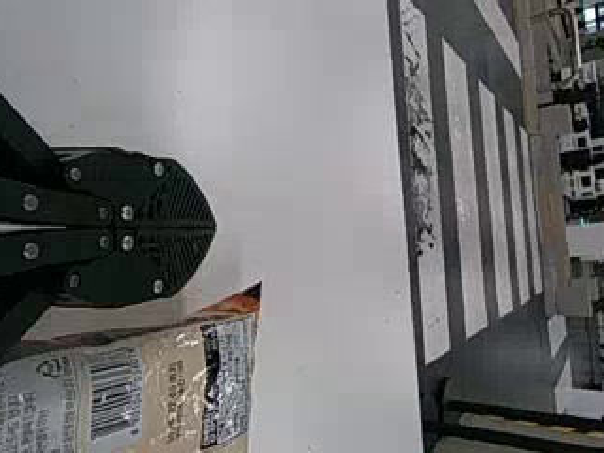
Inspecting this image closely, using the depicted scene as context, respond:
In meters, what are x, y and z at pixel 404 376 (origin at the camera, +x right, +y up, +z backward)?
(0.122, -0.177, -0.474)

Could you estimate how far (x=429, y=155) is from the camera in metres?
2.586

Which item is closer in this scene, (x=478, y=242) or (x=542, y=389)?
(x=478, y=242)

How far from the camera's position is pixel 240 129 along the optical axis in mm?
316

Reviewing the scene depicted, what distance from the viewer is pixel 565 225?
261.86 inches

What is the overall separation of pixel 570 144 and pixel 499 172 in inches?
194.37

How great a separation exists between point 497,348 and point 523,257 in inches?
64.03

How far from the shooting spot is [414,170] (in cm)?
238.8

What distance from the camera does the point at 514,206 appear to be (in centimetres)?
444.6

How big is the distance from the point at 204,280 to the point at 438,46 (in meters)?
3.169

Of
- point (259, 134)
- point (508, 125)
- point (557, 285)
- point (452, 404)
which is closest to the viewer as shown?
point (259, 134)

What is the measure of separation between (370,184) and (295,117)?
13.2cm

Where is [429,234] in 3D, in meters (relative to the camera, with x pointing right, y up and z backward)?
(0.787, -0.053, -2.470)

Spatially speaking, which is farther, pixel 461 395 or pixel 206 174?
pixel 461 395

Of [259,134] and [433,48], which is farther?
[433,48]

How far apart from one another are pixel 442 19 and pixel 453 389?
2678 millimetres

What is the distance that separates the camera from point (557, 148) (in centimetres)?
685.4

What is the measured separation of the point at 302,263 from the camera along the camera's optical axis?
35.6cm

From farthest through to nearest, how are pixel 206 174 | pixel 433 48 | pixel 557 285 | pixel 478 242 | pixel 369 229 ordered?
pixel 557 285 > pixel 478 242 > pixel 433 48 > pixel 369 229 > pixel 206 174

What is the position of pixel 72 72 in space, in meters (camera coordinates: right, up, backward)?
(-0.121, 0.082, -0.227)

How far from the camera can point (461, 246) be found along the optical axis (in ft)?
9.555

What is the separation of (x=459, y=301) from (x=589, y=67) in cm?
727.1

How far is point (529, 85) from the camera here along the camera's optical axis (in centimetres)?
558.3
